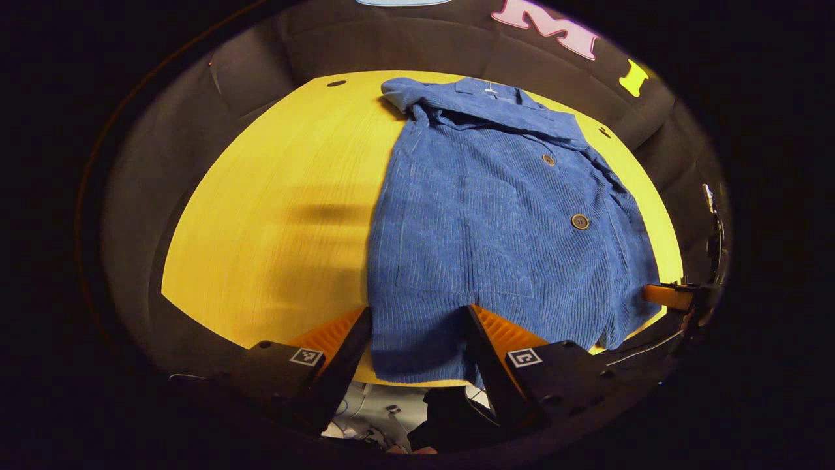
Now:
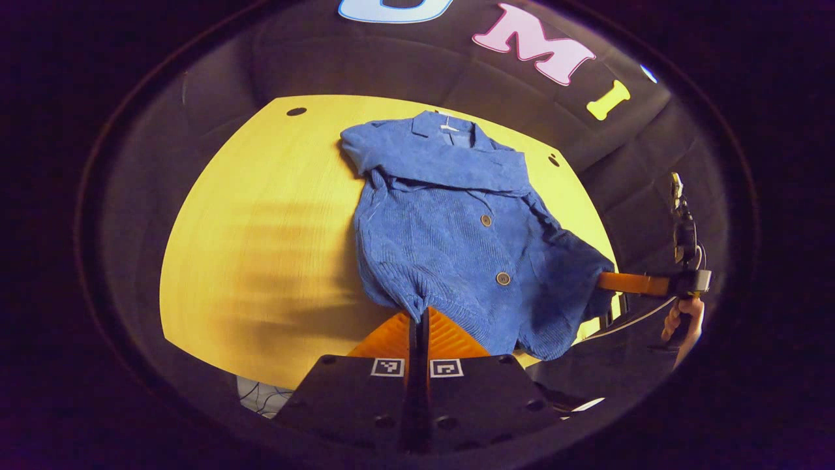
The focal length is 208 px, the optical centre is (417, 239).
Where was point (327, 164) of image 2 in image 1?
[367, 112]
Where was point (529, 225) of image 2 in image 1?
[595, 175]
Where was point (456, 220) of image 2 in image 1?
[514, 156]
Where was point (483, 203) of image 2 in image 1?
[541, 144]
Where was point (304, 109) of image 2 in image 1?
[344, 81]
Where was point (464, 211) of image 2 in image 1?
[522, 147]
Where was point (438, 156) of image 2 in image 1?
[485, 105]
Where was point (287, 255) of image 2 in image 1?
[309, 184]
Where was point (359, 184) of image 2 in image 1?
[400, 124]
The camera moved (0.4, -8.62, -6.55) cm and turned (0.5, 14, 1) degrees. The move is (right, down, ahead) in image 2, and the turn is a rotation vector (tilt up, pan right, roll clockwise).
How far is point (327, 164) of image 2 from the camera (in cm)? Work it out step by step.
Match in image 1: (367, 112)
Lens distortion: too large to triangulate
Depth by eye: about 32.1 cm
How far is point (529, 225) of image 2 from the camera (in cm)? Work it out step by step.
Match in image 1: (595, 175)
Lens distortion: too large to triangulate
Depth by eye: about 35.8 cm
